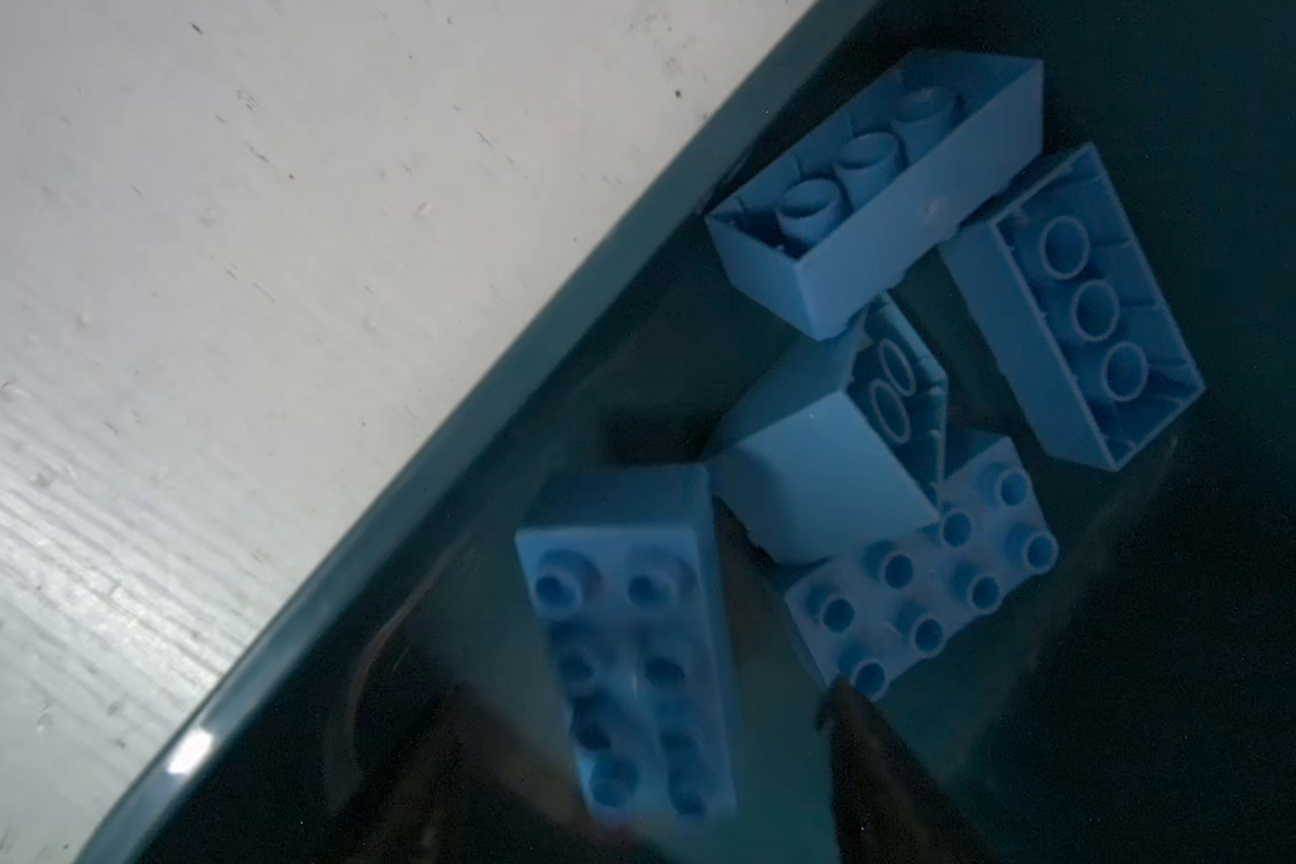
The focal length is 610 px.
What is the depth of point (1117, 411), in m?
0.149
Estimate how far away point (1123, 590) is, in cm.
16.2
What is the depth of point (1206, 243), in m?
0.140
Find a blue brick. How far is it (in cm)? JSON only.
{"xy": [825, 229], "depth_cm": 11.9}
